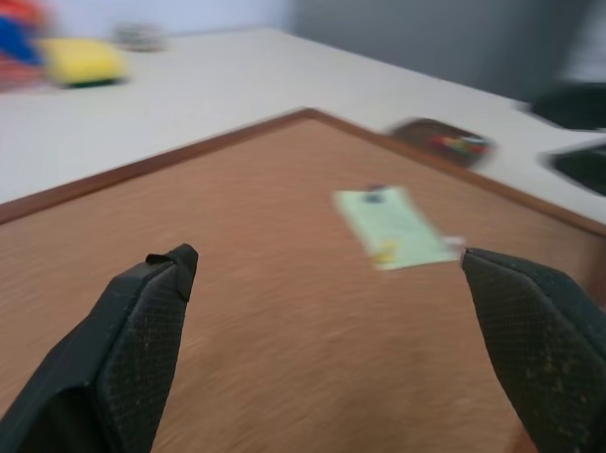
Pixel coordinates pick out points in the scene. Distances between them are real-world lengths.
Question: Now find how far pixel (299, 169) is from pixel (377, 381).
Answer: 18.2 cm

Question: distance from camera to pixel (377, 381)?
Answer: 16.1 cm

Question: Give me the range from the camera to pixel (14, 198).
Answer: 25.1 cm

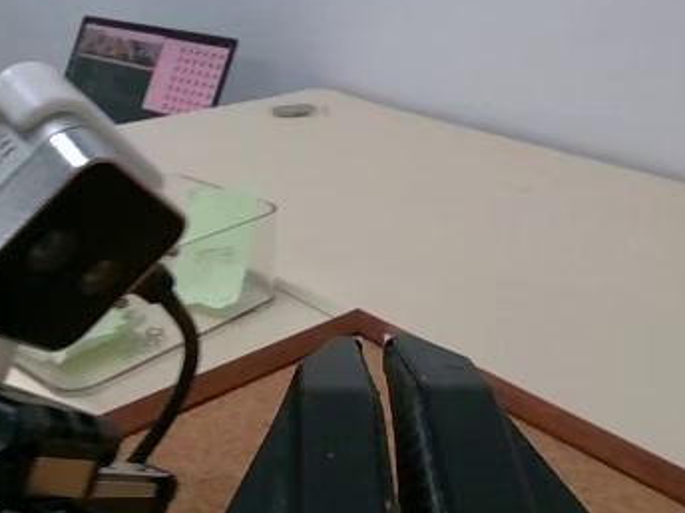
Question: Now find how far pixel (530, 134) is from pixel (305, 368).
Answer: 71.3 cm

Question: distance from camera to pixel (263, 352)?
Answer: 36.2 cm

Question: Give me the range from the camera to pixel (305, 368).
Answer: 8.4 cm

